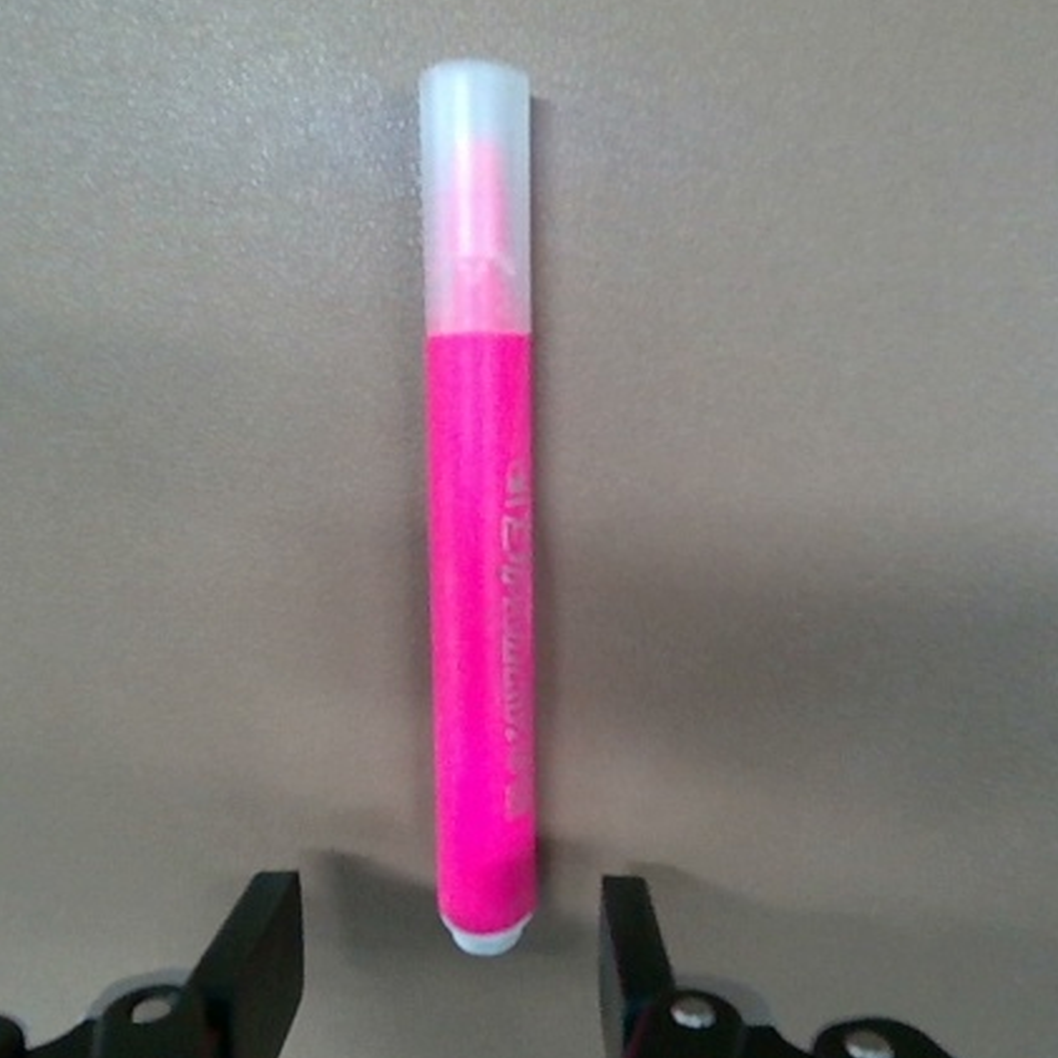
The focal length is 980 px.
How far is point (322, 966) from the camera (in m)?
0.169
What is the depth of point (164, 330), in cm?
14.9
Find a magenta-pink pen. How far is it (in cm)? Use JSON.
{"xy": [473, 101], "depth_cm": 13.1}
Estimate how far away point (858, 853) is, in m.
0.157
